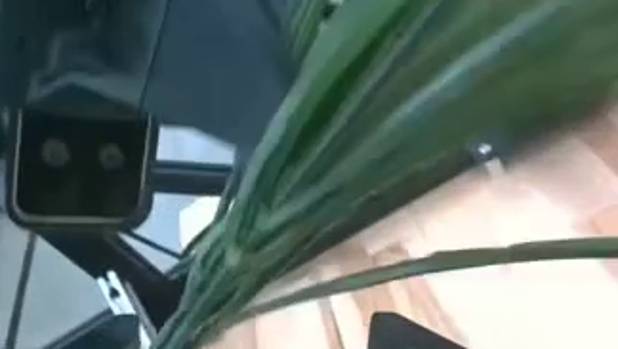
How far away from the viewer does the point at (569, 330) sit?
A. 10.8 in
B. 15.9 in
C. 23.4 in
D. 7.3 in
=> B
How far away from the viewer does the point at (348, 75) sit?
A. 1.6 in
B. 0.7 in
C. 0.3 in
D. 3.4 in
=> D
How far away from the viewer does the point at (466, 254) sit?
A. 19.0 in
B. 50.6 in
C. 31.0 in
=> A
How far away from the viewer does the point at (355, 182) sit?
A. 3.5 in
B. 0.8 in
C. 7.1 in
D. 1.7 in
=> A
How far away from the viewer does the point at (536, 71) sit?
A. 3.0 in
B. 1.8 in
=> A
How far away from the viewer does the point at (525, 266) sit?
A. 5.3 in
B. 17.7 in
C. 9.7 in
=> B
